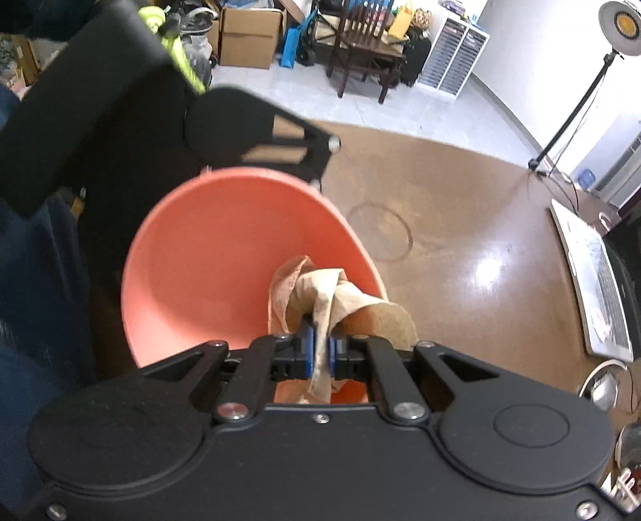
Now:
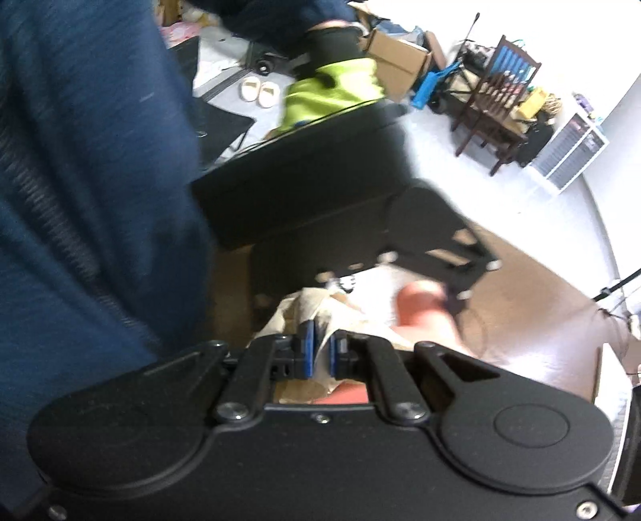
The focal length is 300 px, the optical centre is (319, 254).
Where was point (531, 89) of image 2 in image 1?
[395, 11]
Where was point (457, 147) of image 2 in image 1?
[338, 89]
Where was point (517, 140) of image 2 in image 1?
[395, 62]
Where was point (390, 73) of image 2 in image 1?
[251, 44]
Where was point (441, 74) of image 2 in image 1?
[302, 27]
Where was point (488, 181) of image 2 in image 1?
[381, 110]
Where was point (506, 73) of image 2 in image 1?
[365, 4]
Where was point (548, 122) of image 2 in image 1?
[422, 36]
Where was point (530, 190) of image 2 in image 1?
[426, 105]
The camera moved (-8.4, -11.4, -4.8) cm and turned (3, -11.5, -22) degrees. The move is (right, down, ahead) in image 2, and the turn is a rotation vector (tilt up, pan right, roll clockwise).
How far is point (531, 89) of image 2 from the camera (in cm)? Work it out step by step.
Match in image 1: (395, 11)
Lens distortion: too large to triangulate
Estimated depth ≈ 175.4 cm
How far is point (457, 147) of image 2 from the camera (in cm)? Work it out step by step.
Match in image 1: (338, 89)
Lens distortion: too large to triangulate
Estimated depth ≈ 211.3 cm
